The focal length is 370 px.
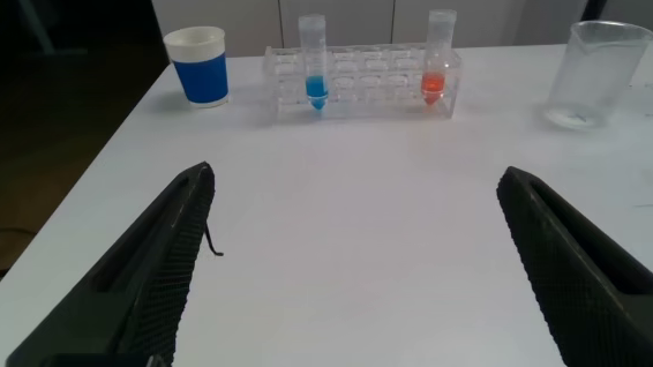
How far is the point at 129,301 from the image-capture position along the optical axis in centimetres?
6.9

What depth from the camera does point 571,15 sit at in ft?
3.906

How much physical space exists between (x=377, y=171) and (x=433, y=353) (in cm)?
19.8

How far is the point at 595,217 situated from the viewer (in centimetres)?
34.2

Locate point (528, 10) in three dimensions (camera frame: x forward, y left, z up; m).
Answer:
(1.256, -0.677, 0.576)

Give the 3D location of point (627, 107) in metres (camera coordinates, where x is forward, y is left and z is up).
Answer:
(0.491, -0.393, 0.099)

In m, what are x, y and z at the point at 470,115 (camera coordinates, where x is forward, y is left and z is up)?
(0.482, -0.184, 0.086)

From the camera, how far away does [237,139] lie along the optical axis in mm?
454

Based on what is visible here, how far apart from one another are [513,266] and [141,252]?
29.6 centimetres

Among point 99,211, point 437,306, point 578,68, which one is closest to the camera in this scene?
point 437,306

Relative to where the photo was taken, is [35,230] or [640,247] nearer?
[640,247]

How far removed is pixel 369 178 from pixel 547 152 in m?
0.205

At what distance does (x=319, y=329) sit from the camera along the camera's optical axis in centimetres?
26.4

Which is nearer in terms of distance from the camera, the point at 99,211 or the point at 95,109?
the point at 99,211

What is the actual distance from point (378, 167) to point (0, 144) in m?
2.280

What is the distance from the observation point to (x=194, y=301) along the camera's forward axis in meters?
0.283

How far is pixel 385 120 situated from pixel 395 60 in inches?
2.99

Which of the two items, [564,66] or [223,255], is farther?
[564,66]

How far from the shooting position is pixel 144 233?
0.086m

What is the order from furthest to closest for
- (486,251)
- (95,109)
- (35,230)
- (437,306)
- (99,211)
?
(95,109), (35,230), (99,211), (486,251), (437,306)

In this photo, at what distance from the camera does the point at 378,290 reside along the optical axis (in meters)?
0.287

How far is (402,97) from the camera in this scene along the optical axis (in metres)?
0.474
